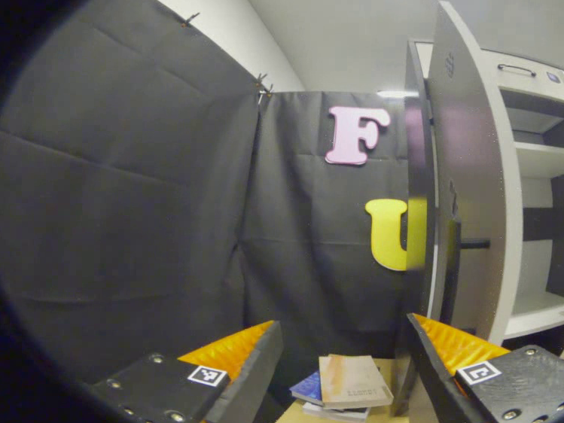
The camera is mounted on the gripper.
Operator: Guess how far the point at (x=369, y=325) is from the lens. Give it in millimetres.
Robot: 743
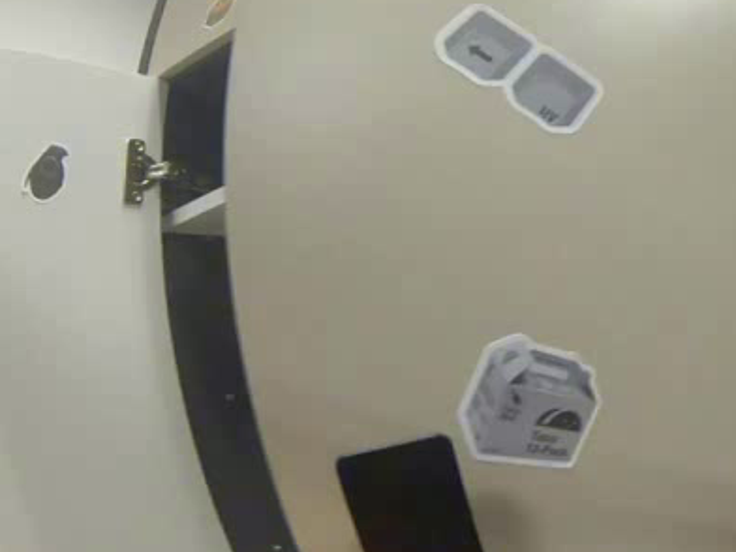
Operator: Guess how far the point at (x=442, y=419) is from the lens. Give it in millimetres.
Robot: 264
